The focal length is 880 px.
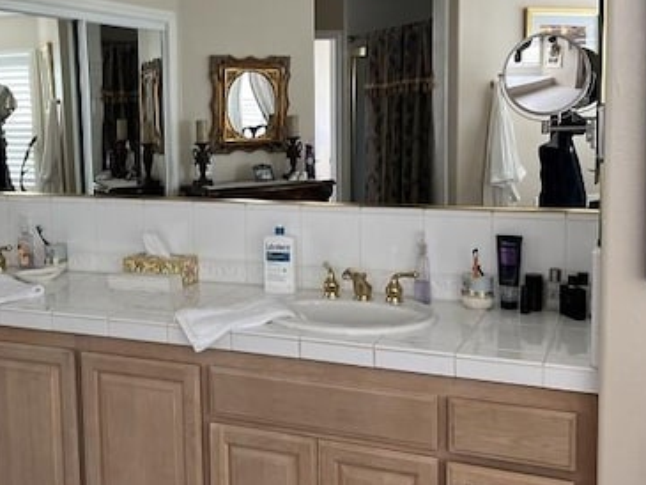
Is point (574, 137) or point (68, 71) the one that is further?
point (68, 71)

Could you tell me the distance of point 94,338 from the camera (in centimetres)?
248

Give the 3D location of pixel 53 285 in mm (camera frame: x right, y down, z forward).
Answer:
(-900, 146, 2901)

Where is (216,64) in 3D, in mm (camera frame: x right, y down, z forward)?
(-346, -580, 2848)

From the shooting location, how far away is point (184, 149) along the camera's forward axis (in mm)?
2922

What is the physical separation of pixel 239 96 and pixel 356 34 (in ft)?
1.42

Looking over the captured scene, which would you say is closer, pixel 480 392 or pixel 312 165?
pixel 480 392

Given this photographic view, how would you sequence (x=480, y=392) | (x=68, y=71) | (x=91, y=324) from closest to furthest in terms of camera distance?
(x=480, y=392) < (x=91, y=324) < (x=68, y=71)

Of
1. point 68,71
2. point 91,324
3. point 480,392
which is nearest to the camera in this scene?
point 480,392

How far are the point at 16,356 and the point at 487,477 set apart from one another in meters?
1.39

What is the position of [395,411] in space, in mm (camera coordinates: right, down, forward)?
(172, 405, 2165)

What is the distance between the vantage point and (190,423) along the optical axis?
93.8 inches

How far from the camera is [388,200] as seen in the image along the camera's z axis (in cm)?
269

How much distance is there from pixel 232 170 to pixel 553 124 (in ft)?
3.28

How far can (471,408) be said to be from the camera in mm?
2091

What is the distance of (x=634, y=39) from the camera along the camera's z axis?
1.80 metres

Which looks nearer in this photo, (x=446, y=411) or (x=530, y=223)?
(x=446, y=411)

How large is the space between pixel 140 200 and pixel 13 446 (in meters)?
0.90

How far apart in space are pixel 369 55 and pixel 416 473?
1210mm

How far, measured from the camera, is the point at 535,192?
2532 millimetres

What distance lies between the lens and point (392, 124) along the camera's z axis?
264 centimetres

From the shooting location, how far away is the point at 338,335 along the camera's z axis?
87.1 inches

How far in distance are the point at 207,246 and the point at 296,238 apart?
332 millimetres
